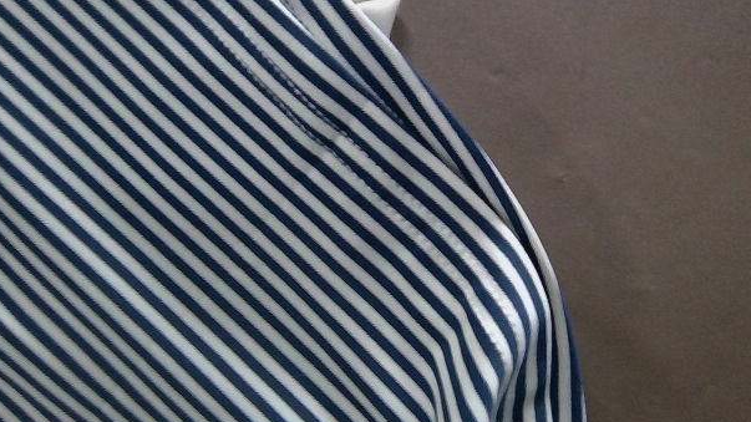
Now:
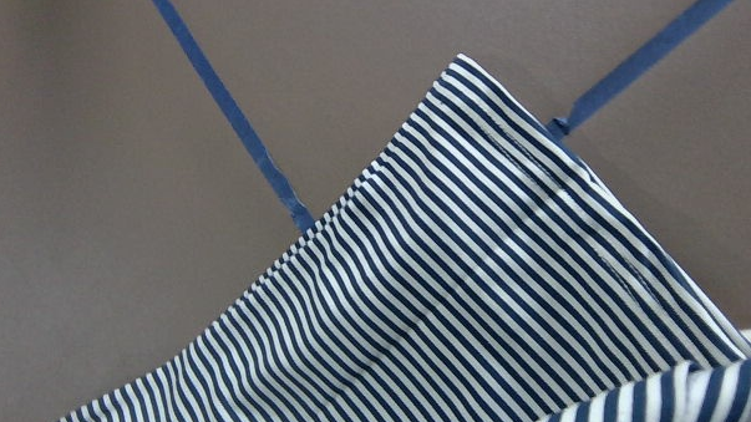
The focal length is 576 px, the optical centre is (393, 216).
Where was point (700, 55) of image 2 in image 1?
out of view
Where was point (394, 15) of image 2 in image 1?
out of view
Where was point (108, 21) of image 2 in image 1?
out of view
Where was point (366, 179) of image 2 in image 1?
out of view
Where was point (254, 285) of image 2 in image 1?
out of view
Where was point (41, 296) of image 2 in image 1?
out of view
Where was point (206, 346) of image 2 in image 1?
out of view
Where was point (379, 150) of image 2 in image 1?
out of view
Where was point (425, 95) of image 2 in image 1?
out of view
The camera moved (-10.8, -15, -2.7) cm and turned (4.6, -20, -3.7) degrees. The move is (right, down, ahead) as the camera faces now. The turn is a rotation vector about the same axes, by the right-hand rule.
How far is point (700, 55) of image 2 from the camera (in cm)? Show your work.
In image 1: out of view, so can't triangulate
Depth by eye: about 24.1 cm
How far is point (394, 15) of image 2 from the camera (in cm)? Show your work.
In image 1: out of view, so can't triangulate
Depth by eye: about 29.9 cm
